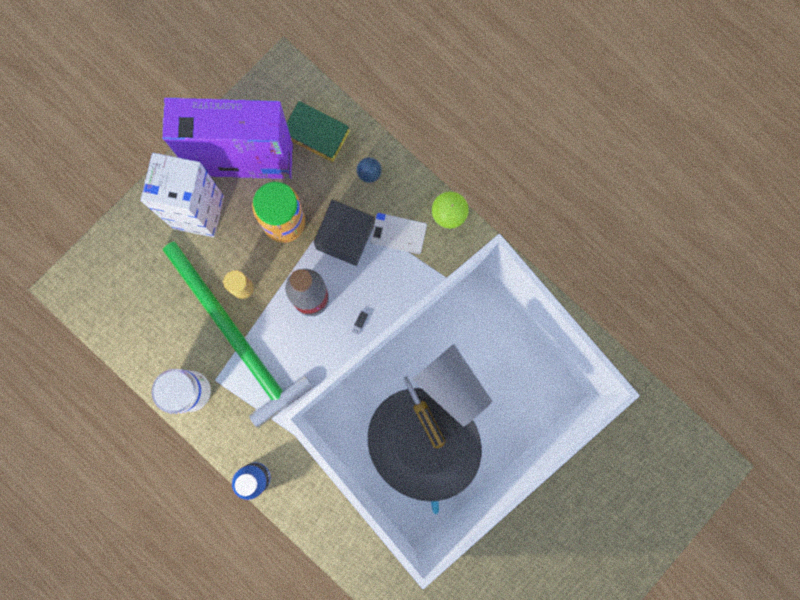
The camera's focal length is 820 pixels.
> Tell me the distance between the can at (180,391) and the screwdriver at (426,418). No need to be exact. Spell it out.
thirty-seven centimetres
> How far should the jaws open to grab the box at (344,232)? No need to be exact. Spell it out.
eight centimetres
> I'd like to know the width of the can at (180,391). No need to be exact. Spell it out.
six centimetres
